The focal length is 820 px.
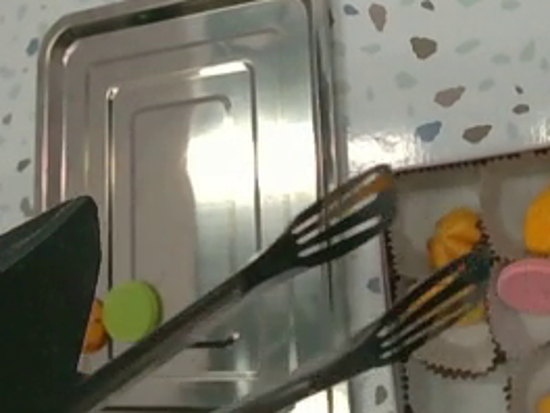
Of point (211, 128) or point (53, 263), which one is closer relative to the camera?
point (53, 263)

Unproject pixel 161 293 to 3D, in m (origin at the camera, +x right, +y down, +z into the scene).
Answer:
(-0.081, 0.061, 0.612)

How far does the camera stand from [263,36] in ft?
1.925

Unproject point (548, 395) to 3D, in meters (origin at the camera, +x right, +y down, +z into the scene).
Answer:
(0.154, 0.105, 0.461)

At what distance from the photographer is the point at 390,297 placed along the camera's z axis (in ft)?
1.617

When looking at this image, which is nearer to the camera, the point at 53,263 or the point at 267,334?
the point at 53,263

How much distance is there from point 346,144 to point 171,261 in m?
0.158

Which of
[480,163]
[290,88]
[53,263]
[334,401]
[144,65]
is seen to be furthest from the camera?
[144,65]

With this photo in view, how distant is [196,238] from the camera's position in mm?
601

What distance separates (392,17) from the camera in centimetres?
54.1

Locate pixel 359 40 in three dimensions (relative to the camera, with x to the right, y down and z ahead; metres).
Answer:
(0.058, -0.114, 0.551)

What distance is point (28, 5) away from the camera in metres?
0.698

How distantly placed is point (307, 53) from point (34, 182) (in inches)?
9.91

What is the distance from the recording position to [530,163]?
47.7 centimetres

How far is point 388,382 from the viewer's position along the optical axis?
0.527 metres

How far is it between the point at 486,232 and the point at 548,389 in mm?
94

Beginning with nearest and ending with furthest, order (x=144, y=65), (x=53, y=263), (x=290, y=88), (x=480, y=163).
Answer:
(x=53, y=263) → (x=480, y=163) → (x=290, y=88) → (x=144, y=65)

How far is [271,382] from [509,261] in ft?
0.614

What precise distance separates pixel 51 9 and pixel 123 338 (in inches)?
11.06

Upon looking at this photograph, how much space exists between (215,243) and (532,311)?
0.230 m

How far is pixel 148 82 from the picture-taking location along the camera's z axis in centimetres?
63.1

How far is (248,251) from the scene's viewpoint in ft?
1.903

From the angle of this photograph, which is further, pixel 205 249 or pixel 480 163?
pixel 205 249
